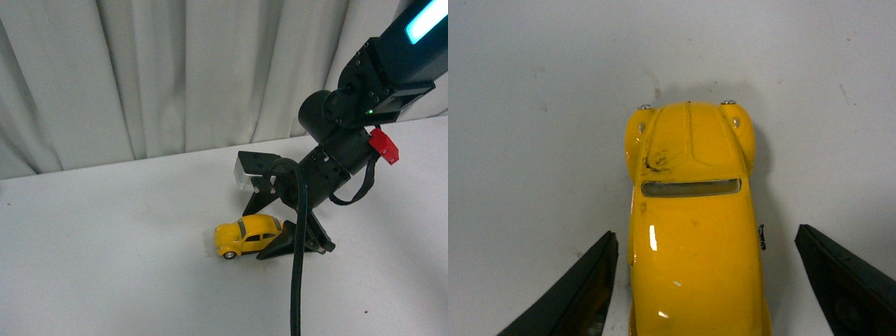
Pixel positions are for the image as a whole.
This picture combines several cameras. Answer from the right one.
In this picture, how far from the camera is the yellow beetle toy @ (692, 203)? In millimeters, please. 84mm
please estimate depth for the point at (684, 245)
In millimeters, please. 80mm
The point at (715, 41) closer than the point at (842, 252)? Nope
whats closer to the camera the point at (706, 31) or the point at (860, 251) The point at (860, 251)
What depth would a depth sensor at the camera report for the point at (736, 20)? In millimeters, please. 136mm
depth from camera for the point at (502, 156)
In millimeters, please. 120mm
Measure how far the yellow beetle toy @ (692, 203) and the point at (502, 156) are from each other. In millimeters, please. 90mm
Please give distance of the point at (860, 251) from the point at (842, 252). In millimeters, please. 47mm
